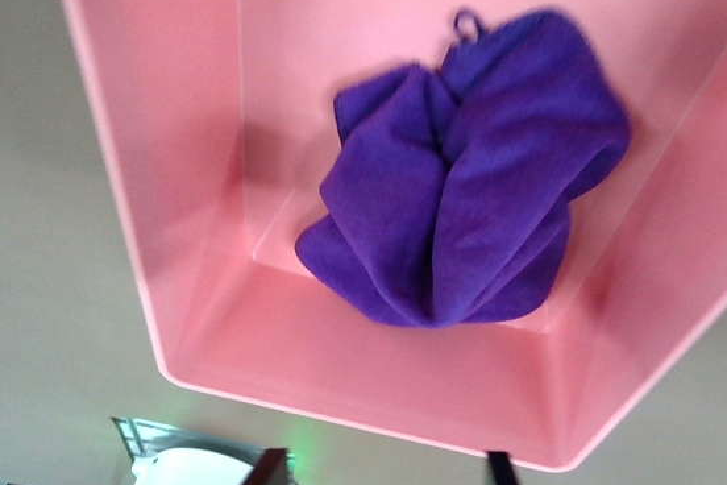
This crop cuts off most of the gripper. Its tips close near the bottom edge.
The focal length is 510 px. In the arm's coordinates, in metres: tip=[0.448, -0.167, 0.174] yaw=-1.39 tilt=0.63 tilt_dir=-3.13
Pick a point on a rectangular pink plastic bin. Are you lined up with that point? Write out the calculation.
Rectangular pink plastic bin: at (215, 70)
Spot straight below the gripper: (428, 244)
Gap right in the picture: about -0.100 m
Gap up in the picture: about 0.073 m
Picture right, in the arm's axes = (cos(yaw), sin(yaw)) = (cos(-1.39), sin(-1.39)) = (0.180, -0.984)
Picture up, in the arm's axes = (-sin(yaw), cos(yaw)) = (0.984, 0.180)
Move = gap right * picture right + gap up * picture up = -0.100 * (0.180, -0.984) + 0.073 * (0.984, 0.180) = (0.054, 0.112) m
New position = tip + move = (0.448, -0.167) + (0.054, 0.112) = (0.502, -0.055) m
Length of the move = sqrt(0.054^2 + 0.112^2) = 0.124 m
Lined up (within 0.02 m)? 0.124 >= 0.02, so no
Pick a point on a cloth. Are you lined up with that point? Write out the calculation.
Cloth: at (461, 168)
Spot straight below the gripper: (428, 244)
Gap right in the picture: about 0.015 m
Gap up in the picture: about 0.038 m
Picture right, in the arm's axes = (cos(yaw), sin(yaw)) = (cos(-1.39), sin(-1.39)) = (0.180, -0.984)
Picture up, in the arm's axes = (-sin(yaw), cos(yaw)) = (0.984, 0.180)
Move = gap right * picture right + gap up * picture up = 0.015 * (0.180, -0.984) + 0.038 * (0.984, 0.180) = (0.040, -0.008) m
New position = tip + move = (0.448, -0.167) + (0.040, -0.008) = (0.488, -0.175) m
Length of the move = sqrt(0.040^2 + (-0.008)^2) = 0.041 m
Lined up (within 0.02 m)? 0.041 >= 0.02, so no
